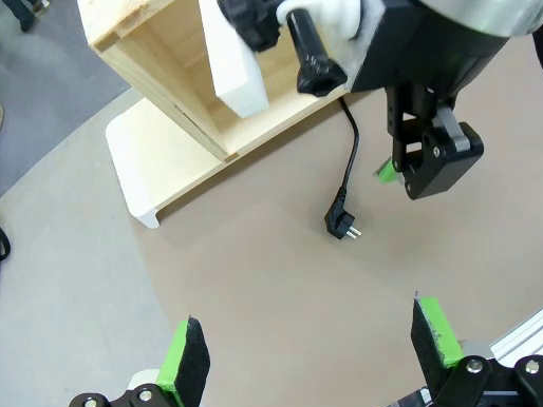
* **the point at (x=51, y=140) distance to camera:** 1.874 m.
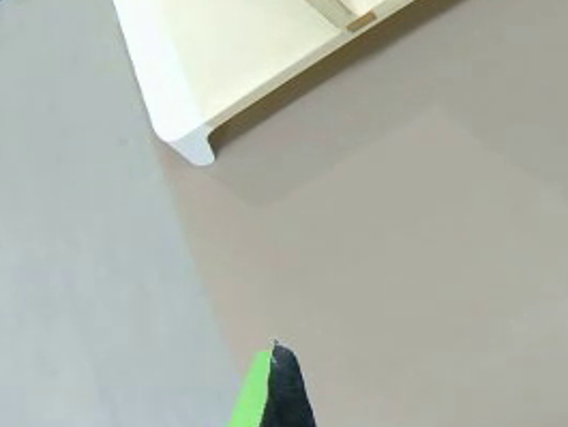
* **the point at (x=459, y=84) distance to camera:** 0.539 m.
